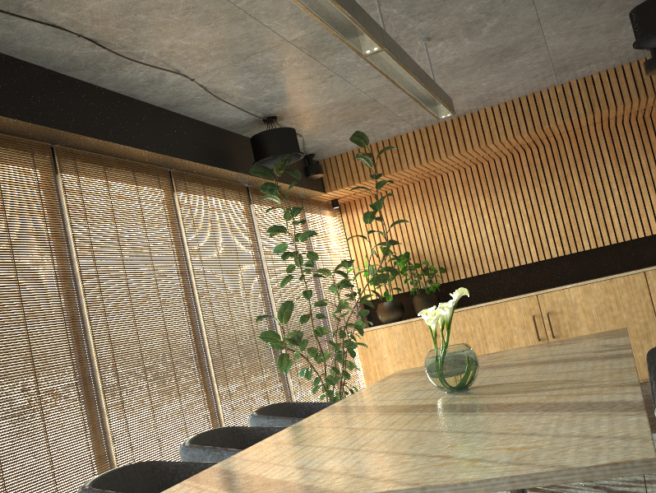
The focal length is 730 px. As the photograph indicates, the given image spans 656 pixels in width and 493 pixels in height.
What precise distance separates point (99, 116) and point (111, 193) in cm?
61

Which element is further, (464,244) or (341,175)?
(464,244)

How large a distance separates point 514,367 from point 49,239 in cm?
311

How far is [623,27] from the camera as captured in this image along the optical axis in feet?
22.3

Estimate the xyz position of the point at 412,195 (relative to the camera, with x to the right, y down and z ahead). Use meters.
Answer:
(1.16, -0.70, 10.06)

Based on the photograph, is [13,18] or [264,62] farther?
[264,62]

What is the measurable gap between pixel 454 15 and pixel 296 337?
324 cm

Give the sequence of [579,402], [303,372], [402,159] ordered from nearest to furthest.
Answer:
1. [579,402]
2. [303,372]
3. [402,159]

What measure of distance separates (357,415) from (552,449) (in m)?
1.82

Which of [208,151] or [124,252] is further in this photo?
[208,151]

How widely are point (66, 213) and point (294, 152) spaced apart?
2.45 m

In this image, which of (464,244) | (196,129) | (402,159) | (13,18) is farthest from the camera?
(464,244)

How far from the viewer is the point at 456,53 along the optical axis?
6.43 meters

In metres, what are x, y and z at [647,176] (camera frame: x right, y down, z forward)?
(3.90, -0.85, 9.00)

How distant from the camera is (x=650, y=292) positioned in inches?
331

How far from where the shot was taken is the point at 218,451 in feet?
13.6

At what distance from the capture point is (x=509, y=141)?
8.80 meters

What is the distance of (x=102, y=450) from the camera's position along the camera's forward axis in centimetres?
476

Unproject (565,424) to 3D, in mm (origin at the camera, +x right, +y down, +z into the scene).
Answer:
(806, 604, 2481)

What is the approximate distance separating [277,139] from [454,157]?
111 inches

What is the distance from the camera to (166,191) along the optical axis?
6.29 metres

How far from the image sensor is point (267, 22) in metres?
4.94

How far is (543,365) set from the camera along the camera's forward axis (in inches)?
169
